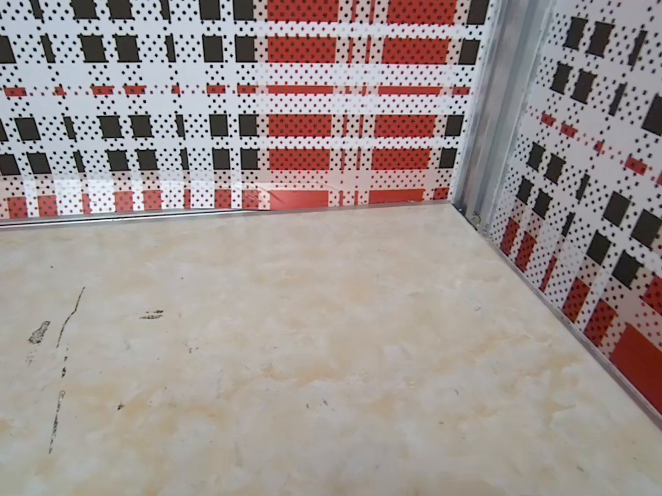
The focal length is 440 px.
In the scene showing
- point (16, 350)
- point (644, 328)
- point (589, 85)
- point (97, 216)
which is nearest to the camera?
point (16, 350)

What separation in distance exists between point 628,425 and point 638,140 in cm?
19.9

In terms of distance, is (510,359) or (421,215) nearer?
(510,359)

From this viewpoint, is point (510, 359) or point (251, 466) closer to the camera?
point (251, 466)

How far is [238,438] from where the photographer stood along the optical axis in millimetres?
233

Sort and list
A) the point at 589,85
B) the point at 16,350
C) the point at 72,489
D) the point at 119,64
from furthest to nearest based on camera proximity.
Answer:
the point at 119,64
the point at 589,85
the point at 16,350
the point at 72,489

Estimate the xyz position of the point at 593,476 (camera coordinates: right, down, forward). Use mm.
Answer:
(138, 114, 233)

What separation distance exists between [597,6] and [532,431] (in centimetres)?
32.1

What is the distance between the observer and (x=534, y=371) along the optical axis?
29.4 centimetres

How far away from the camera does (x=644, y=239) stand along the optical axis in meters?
0.347

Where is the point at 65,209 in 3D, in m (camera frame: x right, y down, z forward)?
(-0.290, -0.039, 0.463)

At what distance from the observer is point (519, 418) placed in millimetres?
261

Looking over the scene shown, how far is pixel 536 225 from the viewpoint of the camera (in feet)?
1.511

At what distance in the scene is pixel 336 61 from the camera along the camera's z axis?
1.503 feet

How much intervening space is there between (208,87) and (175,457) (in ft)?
1.128

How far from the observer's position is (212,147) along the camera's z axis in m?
0.477

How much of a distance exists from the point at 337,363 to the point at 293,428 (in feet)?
0.184

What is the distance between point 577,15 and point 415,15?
136 millimetres

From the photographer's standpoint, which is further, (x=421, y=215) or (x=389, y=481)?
(x=421, y=215)

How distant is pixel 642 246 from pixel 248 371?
0.993 feet

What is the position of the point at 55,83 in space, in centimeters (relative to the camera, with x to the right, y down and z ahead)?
(-26.4, -14.5, 41.6)

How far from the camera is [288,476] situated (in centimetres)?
21.8

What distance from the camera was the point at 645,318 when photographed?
34.4cm
